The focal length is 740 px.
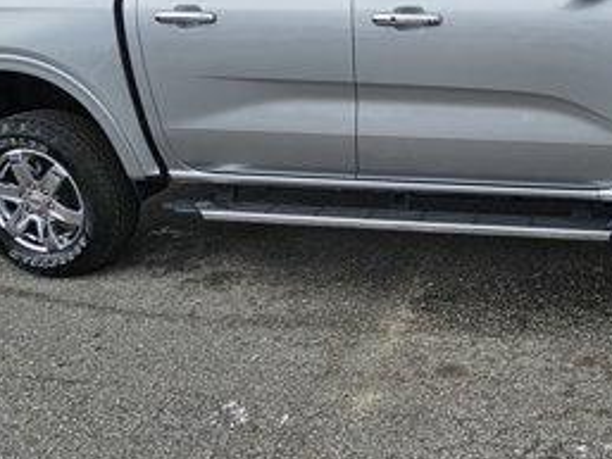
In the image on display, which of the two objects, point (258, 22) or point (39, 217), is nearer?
point (258, 22)

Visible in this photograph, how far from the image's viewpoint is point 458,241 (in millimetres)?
3844

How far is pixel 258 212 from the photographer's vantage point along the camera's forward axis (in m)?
3.37

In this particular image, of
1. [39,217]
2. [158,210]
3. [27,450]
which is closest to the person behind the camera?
[27,450]

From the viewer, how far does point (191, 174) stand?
140 inches

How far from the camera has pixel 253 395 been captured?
276 centimetres

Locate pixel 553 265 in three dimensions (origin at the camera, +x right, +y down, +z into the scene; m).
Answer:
(1.19, 0.18, 3.44)

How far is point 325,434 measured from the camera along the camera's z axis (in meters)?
2.50

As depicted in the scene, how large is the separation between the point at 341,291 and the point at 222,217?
63cm

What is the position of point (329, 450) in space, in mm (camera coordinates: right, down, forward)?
(93, 678, 2421)

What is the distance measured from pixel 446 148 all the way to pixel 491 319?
743mm

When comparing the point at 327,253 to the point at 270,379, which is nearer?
the point at 270,379

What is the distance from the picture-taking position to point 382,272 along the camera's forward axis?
3.59m

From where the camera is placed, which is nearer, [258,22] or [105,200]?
[258,22]

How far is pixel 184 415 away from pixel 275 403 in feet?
0.97

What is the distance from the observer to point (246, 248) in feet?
13.2

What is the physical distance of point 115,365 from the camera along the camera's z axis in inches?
121

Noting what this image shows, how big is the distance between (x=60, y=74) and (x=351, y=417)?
80.6 inches

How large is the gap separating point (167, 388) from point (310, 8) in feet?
5.08

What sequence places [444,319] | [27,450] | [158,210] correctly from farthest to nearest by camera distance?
1. [158,210]
2. [444,319]
3. [27,450]

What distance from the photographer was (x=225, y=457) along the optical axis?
2458 millimetres

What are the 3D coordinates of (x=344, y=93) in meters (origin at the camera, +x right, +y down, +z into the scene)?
(0.17, -0.57, 3.08)

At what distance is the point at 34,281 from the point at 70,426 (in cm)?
136
